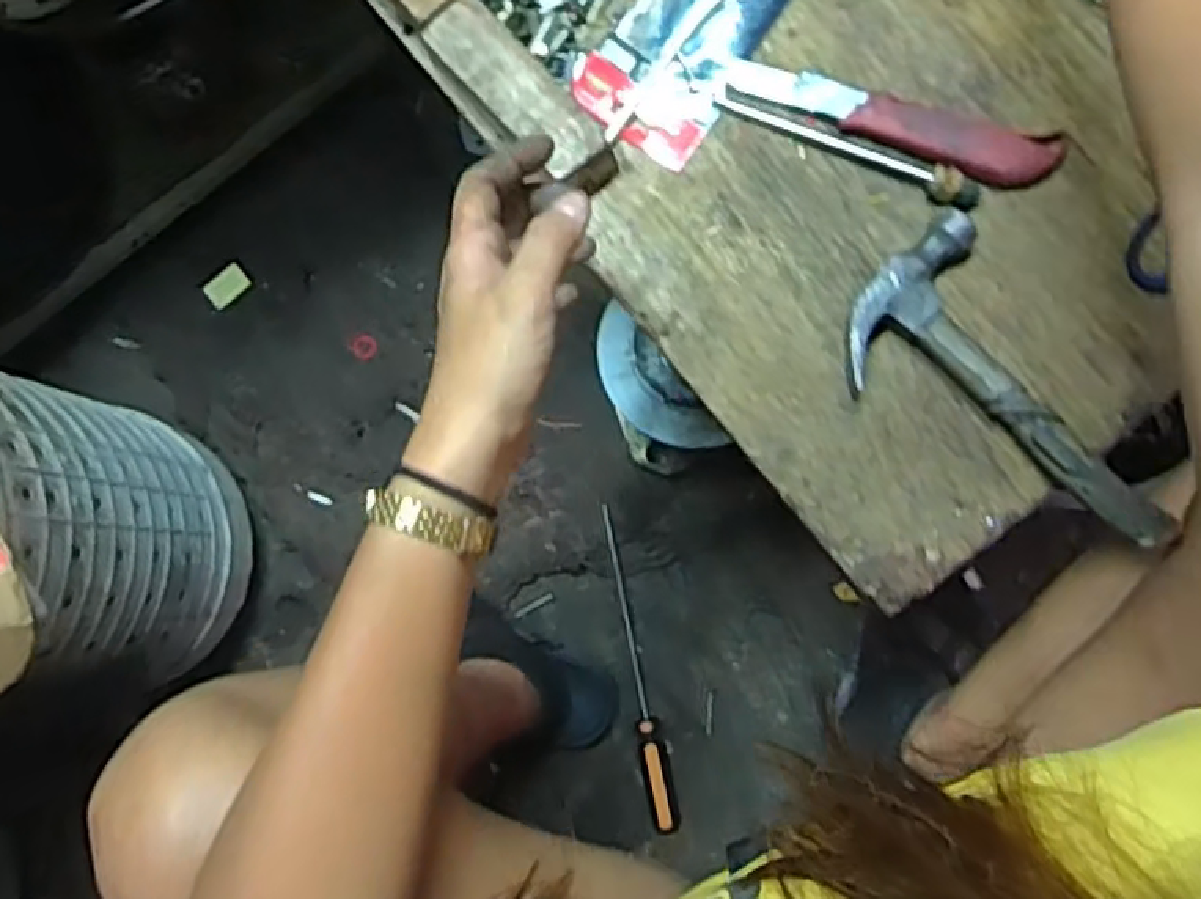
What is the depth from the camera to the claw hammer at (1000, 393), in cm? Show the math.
Edge pixels: (935, 215), (1158, 547)
Physical size across the line of sight ≈ 21.8 cm
Size in the image = √((1158 - 935)² + (547 - 215)²) = 400 px
Focal length ≈ 980 px
Distance from the camera = focal length · physical size / size in the image = 980 · 21.8 / 400 = 53.4 cm
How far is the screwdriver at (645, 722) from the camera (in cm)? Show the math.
Edge pixels: (608, 505), (668, 834)
Physical size across the line of sight ≈ 29.3 cm
Size in the image = √((668 - 608)² + (834 - 505)²) = 334 px
Distance from the camera = focal length · physical size / size in the image = 980 · 29.3 / 334 = 86.0 cm
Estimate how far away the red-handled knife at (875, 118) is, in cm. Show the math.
Edge pixels: (727, 86), (1059, 167)
Physical size across the line of sight ≈ 19.5 cm
Size in the image = √((1059 - 727)² + (167 - 86)²) = 342 px
Distance from the camera = focal length · physical size / size in the image = 980 · 19.5 / 342 = 55.9 cm
